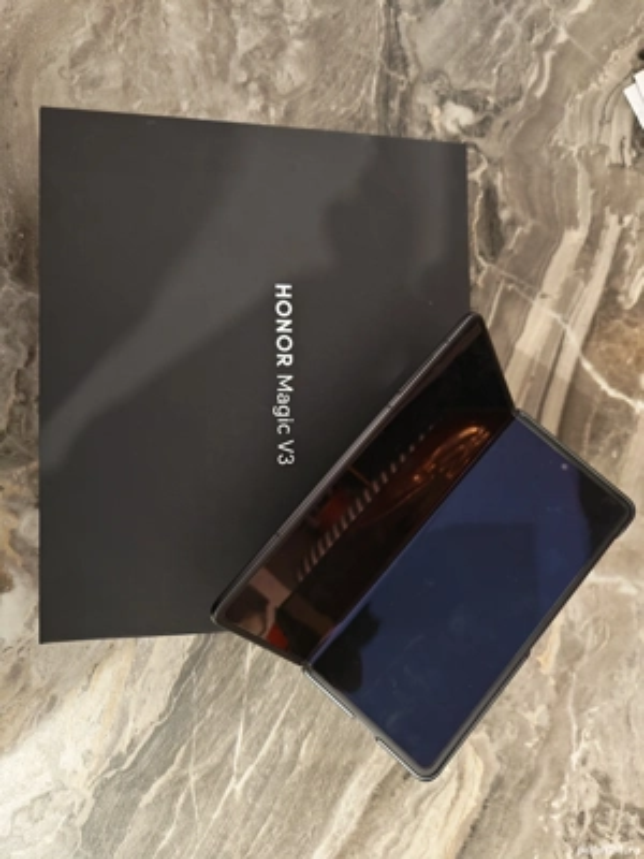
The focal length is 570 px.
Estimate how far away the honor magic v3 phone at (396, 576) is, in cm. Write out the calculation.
Opposite edges: (479, 316), (215, 624)
True size parallel to the image plane ≈ 18.0 cm
Apparent size = √((479 - 215)² + (624 - 316)²) = 406 px
Distance from the camera = focal length × true size / apparent size = 570 × 18.0 / 406 = 25.3 cm
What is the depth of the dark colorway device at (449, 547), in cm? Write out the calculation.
Opposite edges: (482, 319), (221, 627)
True size parallel to the image plane ≈ 17.9 cm
Apparent size = √((482 - 221)² + (627 - 319)²) = 404 px
Distance from the camera = focal length × true size / apparent size = 570 × 17.9 / 404 = 25.3 cm
